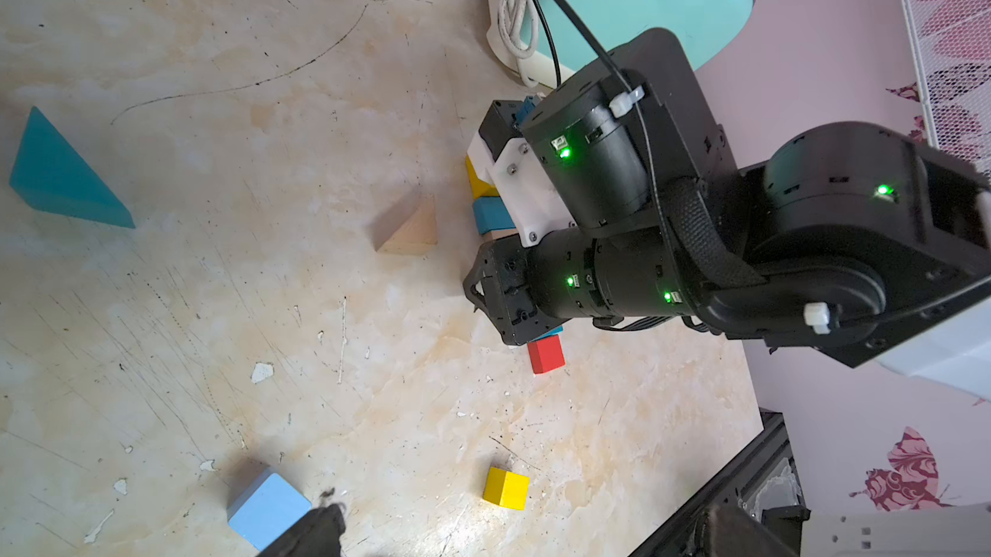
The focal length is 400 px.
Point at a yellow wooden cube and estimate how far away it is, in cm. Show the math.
Position in the image: (505, 490)
Opposite edges: (485, 483), (527, 494)
Size in the image = √((527 − 485)² + (494 − 483)²) = 43 px
True size ≈ 3.5 cm
Distance from the camera = focal length × true size ÷ size in the image = 400 × 3.5 ÷ 43 = 32.6 cm
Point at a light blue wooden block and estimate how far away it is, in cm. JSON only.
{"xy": [269, 507], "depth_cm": 21.9}
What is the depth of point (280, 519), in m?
0.221
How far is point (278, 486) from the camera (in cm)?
22.3
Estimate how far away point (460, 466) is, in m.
0.323
